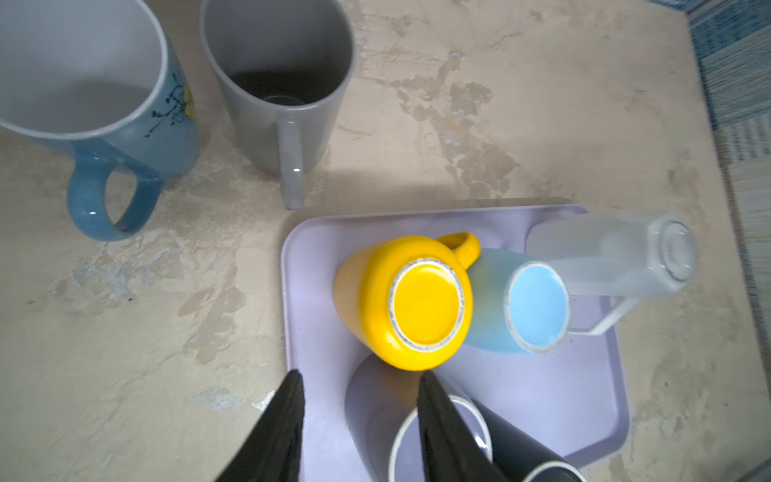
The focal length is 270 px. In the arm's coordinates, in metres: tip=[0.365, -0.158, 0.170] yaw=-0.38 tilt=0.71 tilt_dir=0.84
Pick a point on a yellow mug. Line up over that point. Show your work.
Yellow mug: pixel (402, 285)
Spot straight below the gripper: (318, 328)
Error right in the picture ≈ 0.037 m
Error up in the picture ≈ 0.033 m
Picture right, in the arm's axes = (cos(yaw), sin(yaw)) = (cos(-0.38), sin(-0.38)) = (0.929, -0.371)
Picture up, in the arm's axes = (-sin(yaw), cos(yaw)) = (0.371, 0.929)
Move = error right * picture right + error up * picture up = 0.037 * (0.929, -0.371) + 0.033 * (0.371, 0.929) = (0.047, 0.017) m
New position = tip + move = (0.365, -0.158) + (0.047, 0.017) = (0.412, -0.141) m
Length of the move = sqrt(0.047^2 + 0.017^2) = 0.050 m
Lined up to begin with (within 0.02 m)? 0.050 >= 0.02, so no
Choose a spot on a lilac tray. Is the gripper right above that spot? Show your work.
Lilac tray: pixel (560, 395)
Spot straight below the gripper: (318, 328)
Error right in the picture ≈ 0.274 m
Error up in the picture ≈ -0.080 m
Picture right, in the arm's axes = (cos(yaw), sin(yaw)) = (cos(-0.38), sin(-0.38)) = (0.929, -0.371)
Picture up, in the arm's axes = (-sin(yaw), cos(yaw)) = (0.371, 0.929)
Move = error right * picture right + error up * picture up = 0.274 * (0.929, -0.371) + (-0.080) * (0.371, 0.929) = (0.225, -0.176) m
New position = tip + move = (0.365, -0.158) + (0.225, -0.176) = (0.590, -0.334) m
Length of the move = sqrt(0.225^2 + (-0.176)^2) = 0.286 m
Lined up (within 0.02 m)? 0.286 >= 0.02, so no
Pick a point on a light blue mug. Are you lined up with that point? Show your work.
Light blue mug: pixel (65, 82)
Spot straight below the gripper: (318, 328)
Error right in the picture ≈ -0.164 m
Error up in the picture ≈ 0.148 m
Picture right, in the arm's axes = (cos(yaw), sin(yaw)) = (cos(-0.38), sin(-0.38)) = (0.929, -0.371)
Picture up, in the arm's axes = (-sin(yaw), cos(yaw)) = (0.371, 0.929)
Move = error right * picture right + error up * picture up = -0.164 * (0.929, -0.371) + 0.148 * (0.371, 0.929) = (-0.097, 0.198) m
New position = tip + move = (0.365, -0.158) + (-0.097, 0.198) = (0.268, 0.040) m
Length of the move = sqrt((-0.097)^2 + 0.198^2) = 0.220 m
Lined up (within 0.02 m)? 0.220 >= 0.02, so no
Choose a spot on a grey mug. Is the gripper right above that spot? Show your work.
Grey mug: pixel (277, 47)
Spot straight below the gripper: (318, 328)
Error right in the picture ≈ -0.043 m
Error up in the picture ≈ 0.194 m
Picture right, in the arm's axes = (cos(yaw), sin(yaw)) = (cos(-0.38), sin(-0.38)) = (0.929, -0.371)
Picture up, in the arm's axes = (-sin(yaw), cos(yaw)) = (0.371, 0.929)
Move = error right * picture right + error up * picture up = -0.043 * (0.929, -0.371) + 0.194 * (0.371, 0.929) = (0.032, 0.196) m
New position = tip + move = (0.365, -0.158) + (0.032, 0.196) = (0.397, 0.038) m
Length of the move = sqrt(0.032^2 + 0.196^2) = 0.199 m
Lined up (within 0.02 m)? 0.199 >= 0.02, so no
